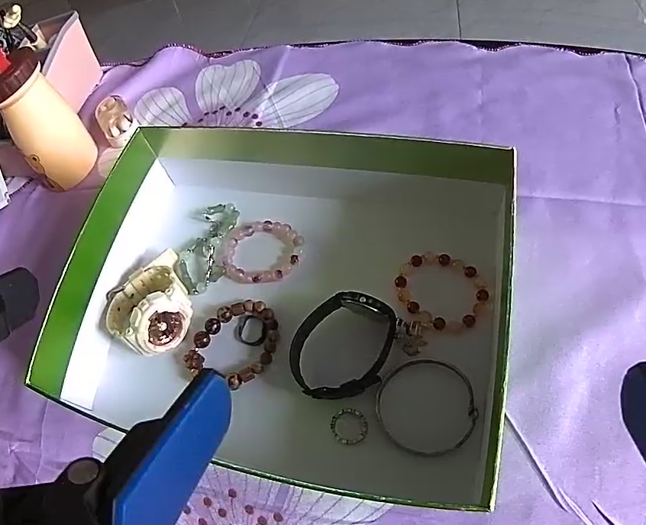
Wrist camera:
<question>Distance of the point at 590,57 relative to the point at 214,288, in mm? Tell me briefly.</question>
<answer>Roughly 416 mm in a straight line.</answer>
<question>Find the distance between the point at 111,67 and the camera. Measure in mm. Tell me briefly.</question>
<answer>Close to 519 mm.</answer>
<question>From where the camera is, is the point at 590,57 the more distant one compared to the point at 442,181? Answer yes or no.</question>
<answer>Yes</answer>
